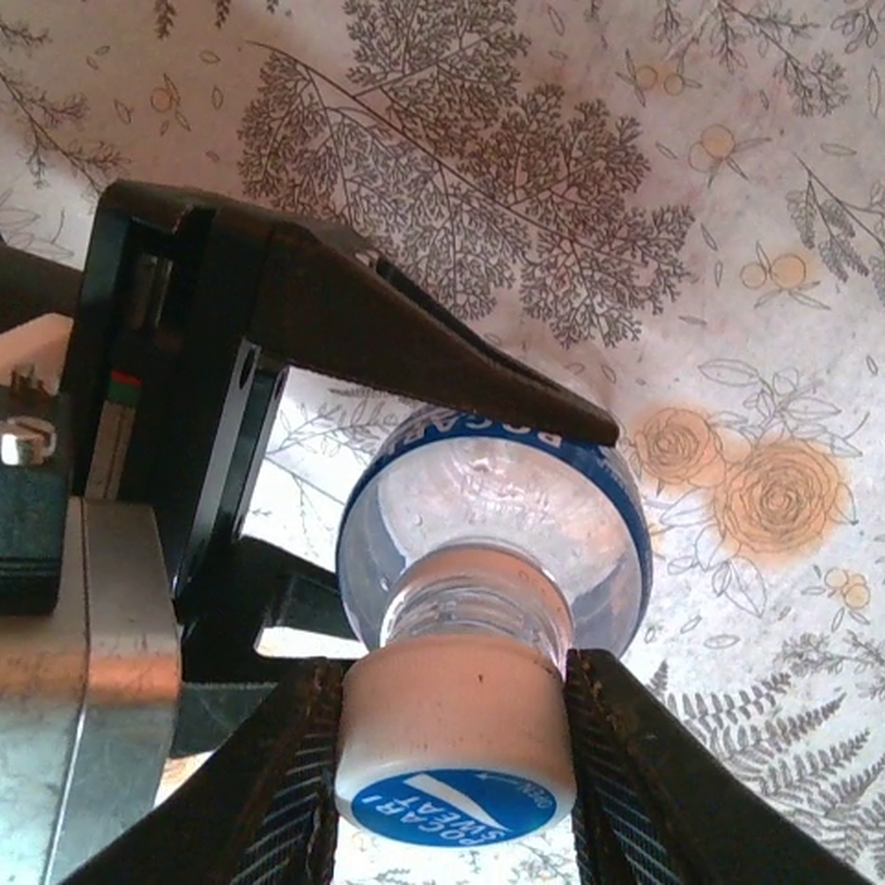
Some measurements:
(1) the bottle cap @ <456, 751> how wide
Solution: The physical width of the bottle cap @ <456, 751> comes out to 2.8 centimeters.
